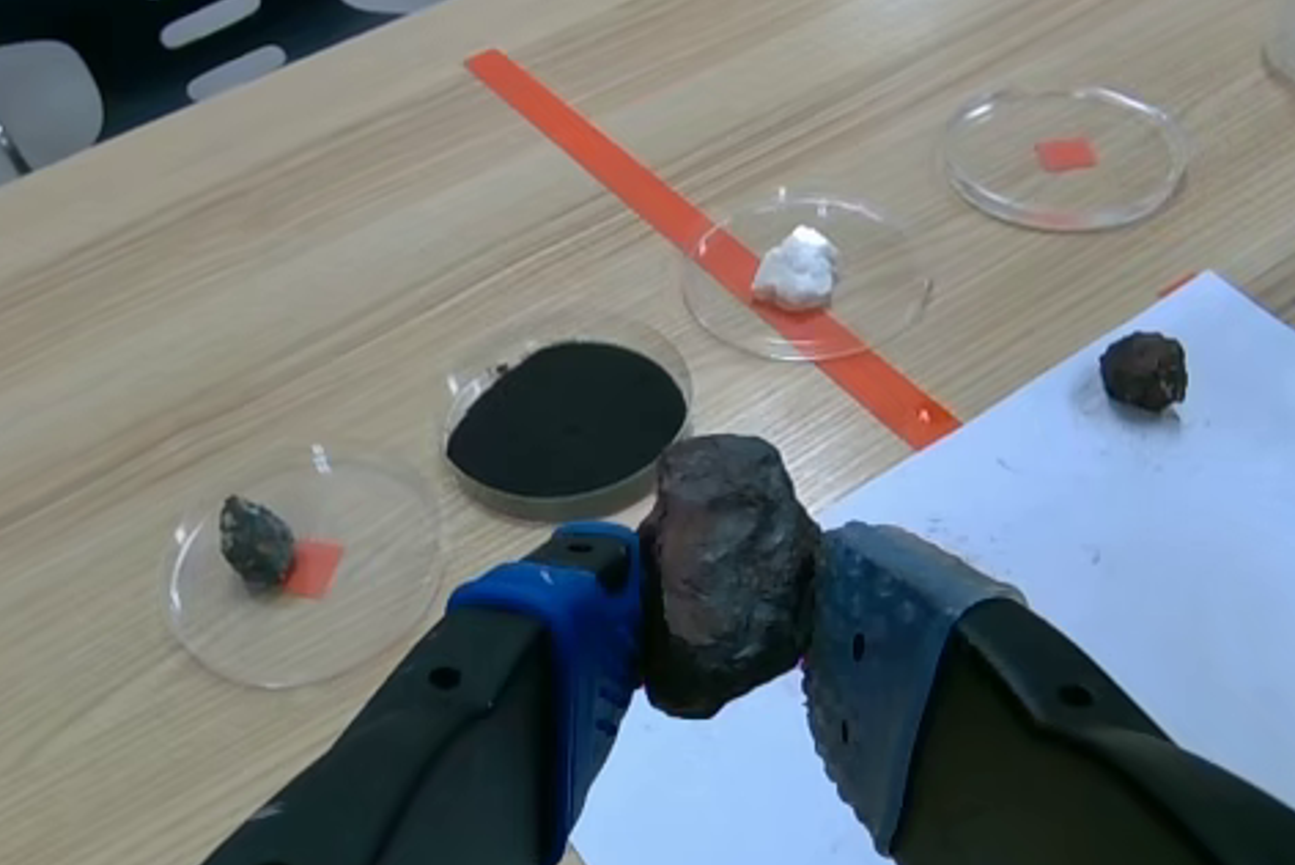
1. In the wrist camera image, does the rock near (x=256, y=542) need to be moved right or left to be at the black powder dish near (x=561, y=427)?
right
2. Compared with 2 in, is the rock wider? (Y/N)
N
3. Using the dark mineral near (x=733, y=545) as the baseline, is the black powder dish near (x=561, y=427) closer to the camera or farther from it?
farther
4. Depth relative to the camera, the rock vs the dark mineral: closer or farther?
farther
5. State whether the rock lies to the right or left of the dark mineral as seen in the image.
left
